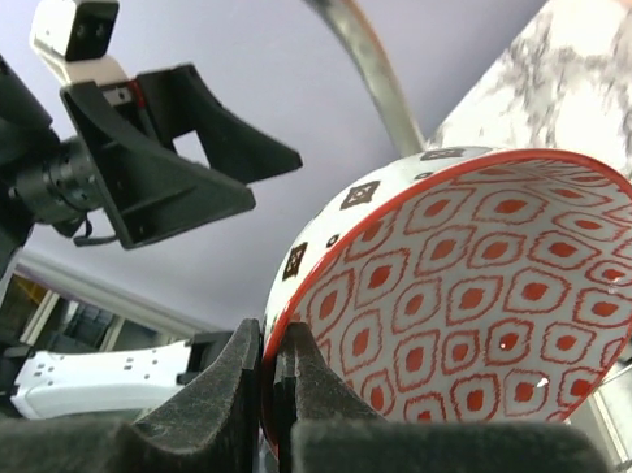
[request] Of pixel (480,355) and pixel (280,165), which has the smaller depth? Tell me briefly.
[reply] Pixel (480,355) is closer.
[request] Tell me the distance between pixel (233,0) and pixel (429,90). Measure in m. Tell me briefly.
[reply] Estimated: 0.25 m.
[request] What is the distance between the camera and pixel (429,90), in m? Tell me briefly.
[reply] Pixel (429,90) sits about 0.64 m away.
[request] What depth does the camera see pixel (107,359) at, in m? Tell me briefly.
[reply] 0.54 m from the camera.
[request] the depth at pixel (191,282), in m? Tell me briefly.
[reply] 0.85 m or so.
[request] What's the range from the camera to pixel (233,0), in m? Tell me briefly.
[reply] I'd say 0.58 m.
